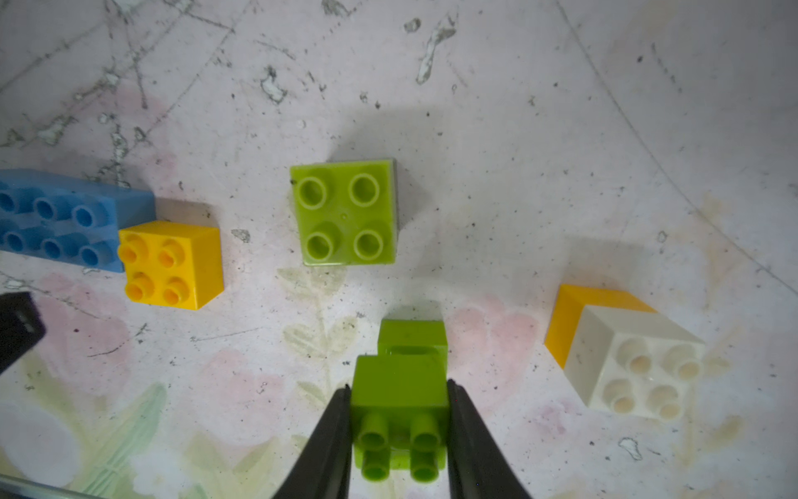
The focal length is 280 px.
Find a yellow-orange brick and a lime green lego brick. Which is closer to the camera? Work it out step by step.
Yellow-orange brick: at (170, 253), depth ≈ 11.7 cm
Lime green lego brick: at (345, 194), depth ≈ 8.8 cm
Comparison: 8.8 < 11.7
Answer: lime green lego brick
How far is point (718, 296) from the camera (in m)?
0.131
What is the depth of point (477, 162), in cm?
12.1
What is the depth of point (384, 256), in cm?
9.3
